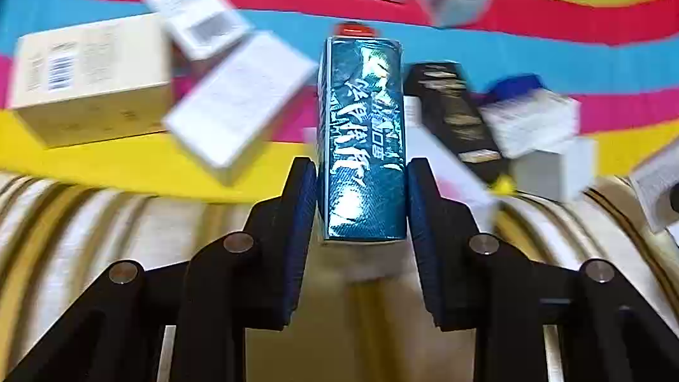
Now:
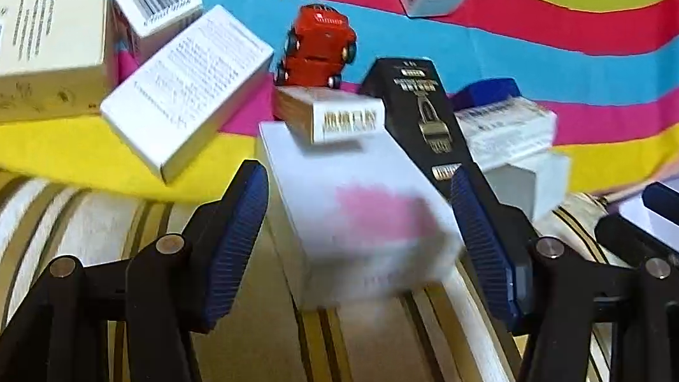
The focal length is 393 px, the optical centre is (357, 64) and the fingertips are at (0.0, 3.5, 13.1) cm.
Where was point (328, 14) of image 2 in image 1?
[360, 30]
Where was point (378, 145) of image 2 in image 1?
[414, 138]
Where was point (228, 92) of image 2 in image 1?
[277, 103]
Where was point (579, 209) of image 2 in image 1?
[612, 189]
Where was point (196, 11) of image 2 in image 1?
[242, 36]
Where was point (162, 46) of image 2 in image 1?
[215, 67]
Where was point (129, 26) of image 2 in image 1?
[184, 52]
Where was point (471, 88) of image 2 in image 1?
[495, 84]
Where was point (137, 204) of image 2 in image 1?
[202, 206]
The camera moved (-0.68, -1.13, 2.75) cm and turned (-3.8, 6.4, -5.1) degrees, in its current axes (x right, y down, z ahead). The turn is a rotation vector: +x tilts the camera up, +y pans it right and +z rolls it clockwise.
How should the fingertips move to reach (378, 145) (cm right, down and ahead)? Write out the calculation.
Match in image 1: (414, 138)
Lens distortion: small
With the camera's turn undone = (414, 138) rotated by (3.8, -6.4, 5.1) degrees = (364, 114)
Parallax in y = 114 − 145 = -31 px
Pixels from centre = 114 − 64 = 50 px
Depth = (focal length × move down − pixels from centre × move ahead) ÷ parallax = (393 × (-1.13) − 50 × 2.75) ÷ (-31) = (-444.09 − 137.5) ÷ (-31) = -581.59 ÷ (-31) = 18.8 cm
Right of the camera = (x − centre x) × depth ÷ focal length = (378 − 357) × 18.8 ÷ 393 = 1.0 cm
Down from the camera = (y − centre y) × depth ÷ focal length = (145 − 64) × 18.8 ÷ 393 = 3.9 cm
Offset = (right, down, depth) − fingertips = (1.0, 3.9, 18.8) − (0.0, 3.5, 13.1) = (1.0, 0.4, 5.7) cm
If I closed now, would that point be between the fingertips? no
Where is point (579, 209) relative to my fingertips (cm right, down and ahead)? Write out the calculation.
Match in image 1: (612, 189)
Lens distortion: too large to triangulate
Depth by eye ≈ 22.9 cm
Right of the camera ≈ 15.5 cm
Down from the camera ≈ 10.1 cm
Offset = (right, down, depth) − fingertips = (15.5, 10.1, 22.9) − (0.0, 3.5, 13.1) = (15.5, 6.6, 9.8) cm
If I closed now, would that point be between the fingertips? no
